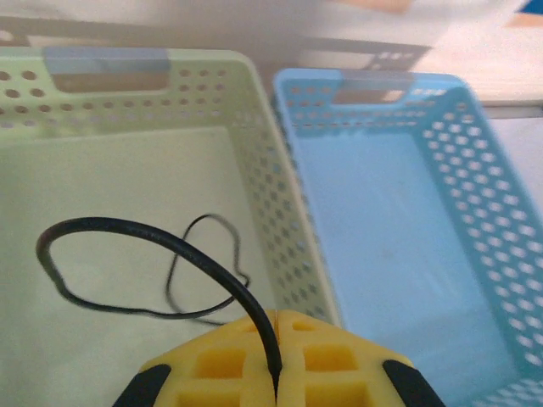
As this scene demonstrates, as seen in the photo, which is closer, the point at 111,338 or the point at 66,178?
the point at 111,338

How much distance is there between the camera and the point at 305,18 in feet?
0.92

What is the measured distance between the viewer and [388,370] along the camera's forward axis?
6.1 centimetres

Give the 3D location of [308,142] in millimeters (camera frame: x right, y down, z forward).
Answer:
(37, -62, 338)

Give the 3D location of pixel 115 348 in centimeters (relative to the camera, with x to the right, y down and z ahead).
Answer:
(-10.7, 10.0, 22.7)

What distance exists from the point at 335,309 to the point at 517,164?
38.8 cm

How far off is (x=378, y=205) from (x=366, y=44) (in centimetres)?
15.9

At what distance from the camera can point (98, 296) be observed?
23.7 cm

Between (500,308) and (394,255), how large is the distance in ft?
0.36

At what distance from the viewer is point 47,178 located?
0.26m

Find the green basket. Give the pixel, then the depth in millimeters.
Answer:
(254,126), 268 millimeters

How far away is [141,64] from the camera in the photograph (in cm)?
24.0

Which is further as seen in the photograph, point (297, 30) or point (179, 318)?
point (297, 30)

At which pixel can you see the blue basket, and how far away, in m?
[475, 170], 0.325 m

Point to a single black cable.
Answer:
(128, 227)

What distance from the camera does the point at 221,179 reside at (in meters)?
0.30

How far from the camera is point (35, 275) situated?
0.23 meters

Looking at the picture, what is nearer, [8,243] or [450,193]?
[8,243]

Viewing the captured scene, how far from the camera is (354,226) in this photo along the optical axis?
316mm

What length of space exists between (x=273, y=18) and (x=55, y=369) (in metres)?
0.30
